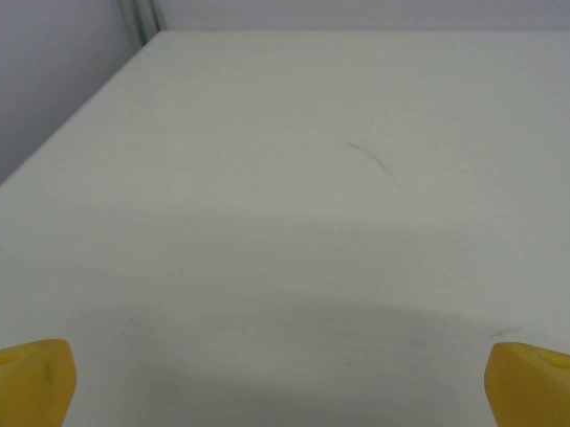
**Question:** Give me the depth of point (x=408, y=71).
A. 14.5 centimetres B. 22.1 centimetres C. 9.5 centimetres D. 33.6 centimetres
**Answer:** D. 33.6 centimetres

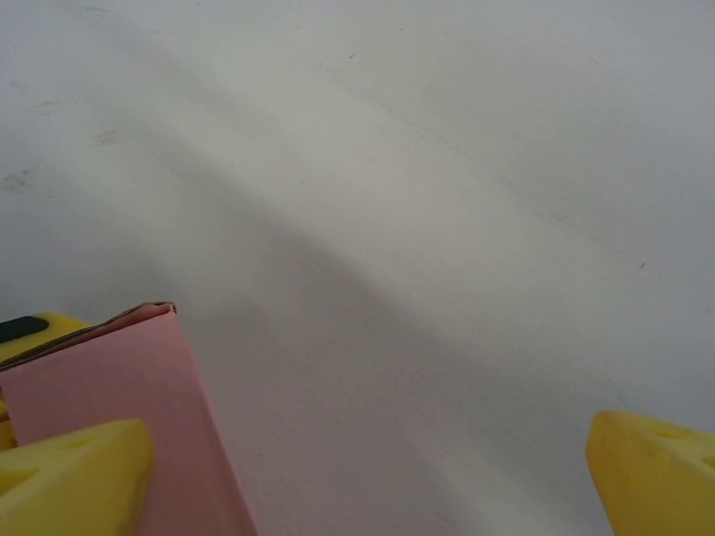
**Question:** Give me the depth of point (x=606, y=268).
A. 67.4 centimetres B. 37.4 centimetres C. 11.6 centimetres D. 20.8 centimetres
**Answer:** D. 20.8 centimetres

